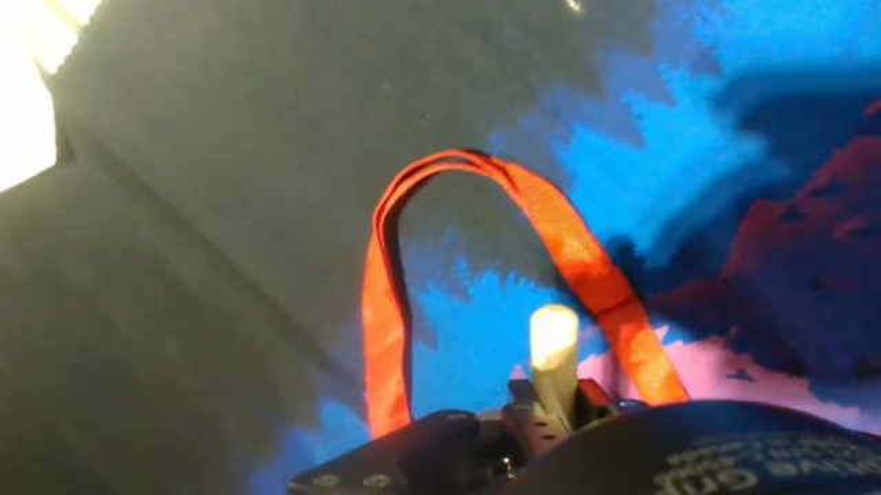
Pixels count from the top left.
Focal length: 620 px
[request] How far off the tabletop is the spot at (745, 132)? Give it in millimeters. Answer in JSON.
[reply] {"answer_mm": 0}
